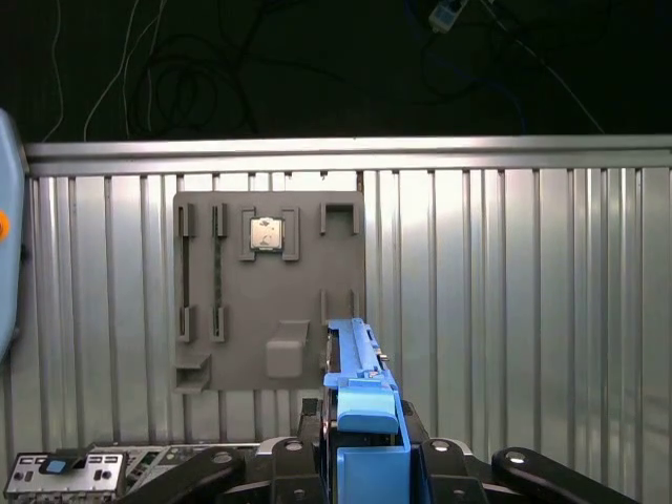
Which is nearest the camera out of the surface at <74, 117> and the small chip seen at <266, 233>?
The small chip seen at <266, 233>.
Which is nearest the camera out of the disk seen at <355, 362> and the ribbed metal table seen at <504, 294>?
The disk.
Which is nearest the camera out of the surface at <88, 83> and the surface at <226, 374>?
The surface at <226, 374>.
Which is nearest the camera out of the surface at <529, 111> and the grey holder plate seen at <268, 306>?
The grey holder plate seen at <268, 306>.
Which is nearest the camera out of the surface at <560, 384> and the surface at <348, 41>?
The surface at <560, 384>.
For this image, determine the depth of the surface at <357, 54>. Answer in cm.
About 129.9 centimetres.
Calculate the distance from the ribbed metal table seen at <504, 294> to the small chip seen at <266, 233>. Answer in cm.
About 27.6 centimetres.
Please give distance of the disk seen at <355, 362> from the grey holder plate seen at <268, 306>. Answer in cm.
About 30.2 centimetres.
